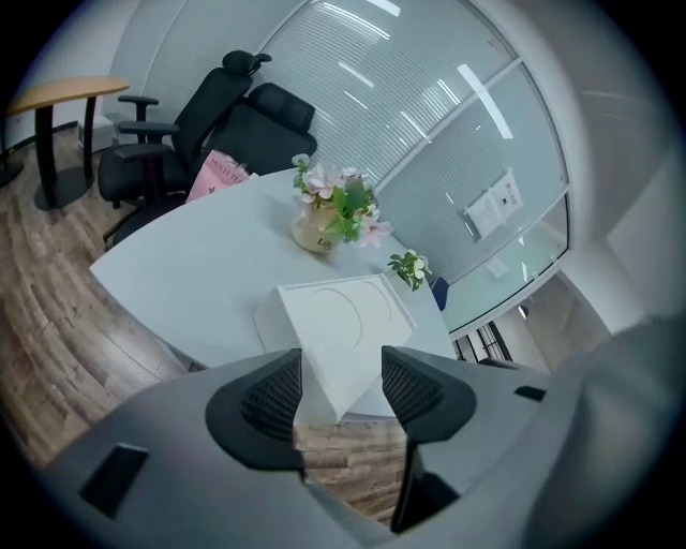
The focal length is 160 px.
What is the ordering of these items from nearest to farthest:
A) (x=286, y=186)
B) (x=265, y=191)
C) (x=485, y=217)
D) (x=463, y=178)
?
(x=265, y=191) → (x=286, y=186) → (x=463, y=178) → (x=485, y=217)

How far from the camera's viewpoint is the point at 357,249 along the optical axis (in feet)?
1.771

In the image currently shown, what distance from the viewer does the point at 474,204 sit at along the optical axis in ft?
2.899

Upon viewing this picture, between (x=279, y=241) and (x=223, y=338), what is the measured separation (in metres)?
0.210

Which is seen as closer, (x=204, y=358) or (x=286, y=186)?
(x=204, y=358)

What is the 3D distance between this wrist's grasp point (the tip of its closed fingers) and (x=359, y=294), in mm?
144

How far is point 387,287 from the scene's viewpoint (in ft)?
1.057

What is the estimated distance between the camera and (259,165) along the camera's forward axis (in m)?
0.617

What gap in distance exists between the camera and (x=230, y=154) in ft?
1.812

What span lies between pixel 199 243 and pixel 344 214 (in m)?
0.243

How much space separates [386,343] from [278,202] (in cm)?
41.4

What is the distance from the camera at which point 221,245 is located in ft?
0.707

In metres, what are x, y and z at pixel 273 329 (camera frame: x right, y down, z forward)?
(-0.074, 0.061, 0.160)

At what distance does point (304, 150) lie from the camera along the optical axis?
69.5 centimetres

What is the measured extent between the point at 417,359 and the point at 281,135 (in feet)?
3.176

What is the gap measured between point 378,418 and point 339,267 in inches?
12.76

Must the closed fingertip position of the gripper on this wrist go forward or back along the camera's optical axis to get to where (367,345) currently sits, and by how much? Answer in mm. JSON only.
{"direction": "forward", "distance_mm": 85}

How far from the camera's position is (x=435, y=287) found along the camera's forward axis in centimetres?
109.3

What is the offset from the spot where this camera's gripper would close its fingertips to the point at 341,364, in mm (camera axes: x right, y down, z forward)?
(-9, 41, 44)

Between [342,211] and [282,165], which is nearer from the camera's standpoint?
[342,211]

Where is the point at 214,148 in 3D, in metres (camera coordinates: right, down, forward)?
(-0.595, -0.579, 0.523)

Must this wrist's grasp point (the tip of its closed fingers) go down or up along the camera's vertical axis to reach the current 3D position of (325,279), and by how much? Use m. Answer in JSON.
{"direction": "up", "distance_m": 0.039}

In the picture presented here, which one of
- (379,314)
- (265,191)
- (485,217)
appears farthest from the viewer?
(485,217)

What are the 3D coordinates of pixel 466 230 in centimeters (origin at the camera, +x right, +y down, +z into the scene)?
(92.0, -31.6, 100.8)

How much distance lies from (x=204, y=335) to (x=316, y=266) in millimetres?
239

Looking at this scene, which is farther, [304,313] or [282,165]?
[282,165]

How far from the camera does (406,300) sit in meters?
0.557
